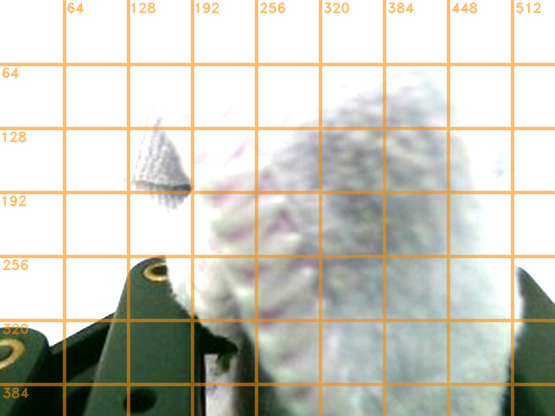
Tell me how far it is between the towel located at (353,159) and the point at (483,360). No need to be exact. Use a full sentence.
The towel located at (353,159) and the point at (483,360) sit about 0.03 meters from each other.
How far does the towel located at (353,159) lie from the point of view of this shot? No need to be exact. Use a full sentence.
Measured from the camera, the towel located at (353,159) is 0.06 meters away.
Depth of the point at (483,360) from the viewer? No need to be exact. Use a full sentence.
The depth of the point at (483,360) is 0.06 meters.
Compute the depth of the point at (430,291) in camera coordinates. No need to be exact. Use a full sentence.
In this image, the depth of the point at (430,291) is roughly 0.06 meters.
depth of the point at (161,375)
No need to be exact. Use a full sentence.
From where the picture was taken, the point at (161,375) is about 0.06 meters away.
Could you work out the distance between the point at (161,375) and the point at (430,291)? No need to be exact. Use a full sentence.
The actual distance between the point at (161,375) and the point at (430,291) is close to 0.04 meters.
